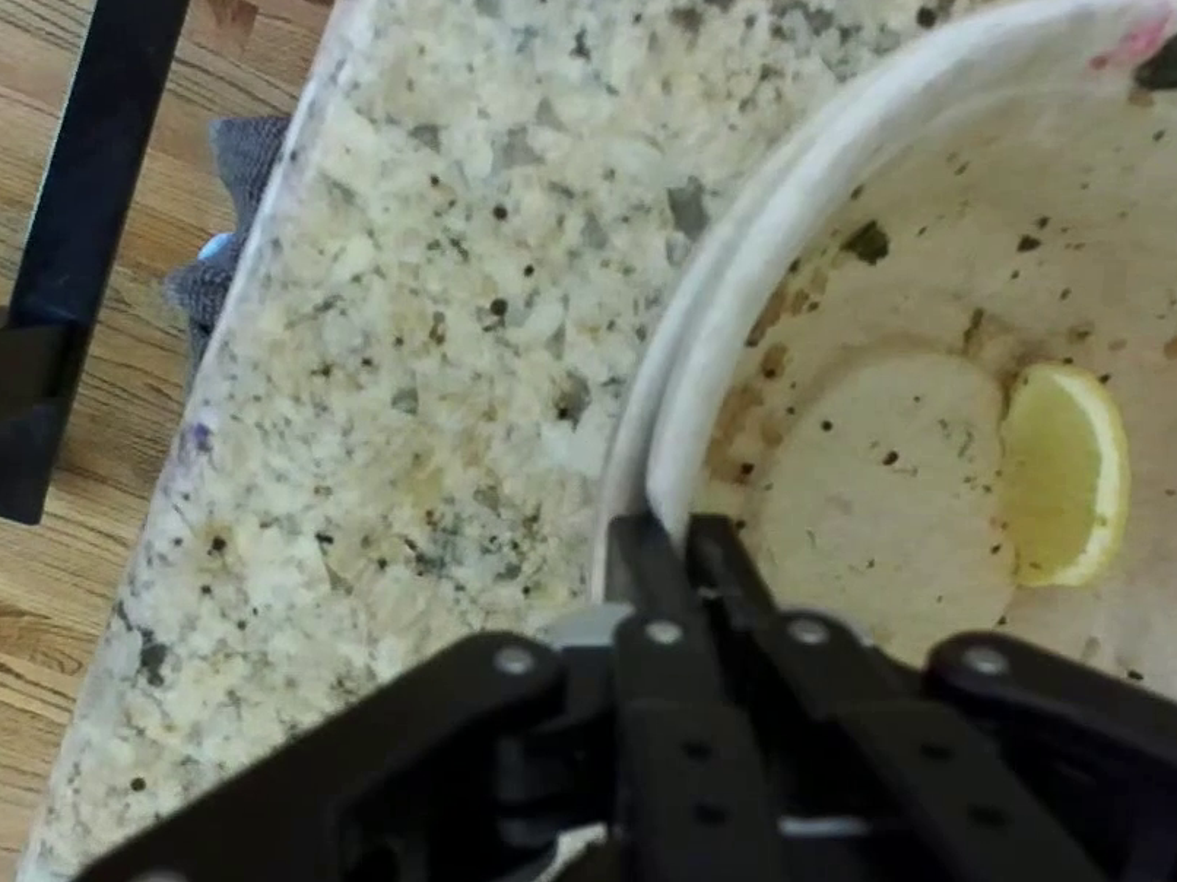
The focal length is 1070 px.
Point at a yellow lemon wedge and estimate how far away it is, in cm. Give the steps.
Pixel: (1066, 475)
Edges: (1065, 364), (1065, 586)
Size in pixels = 586 - 364 = 222 px
Physical size ≈ 4.8 cm
Depth = focal length × physical size / size in pixels = 1070 × 4.8 / 222 = 23.1 cm
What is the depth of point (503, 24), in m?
0.250
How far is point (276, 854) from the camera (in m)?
0.090
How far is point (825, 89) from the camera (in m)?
0.257
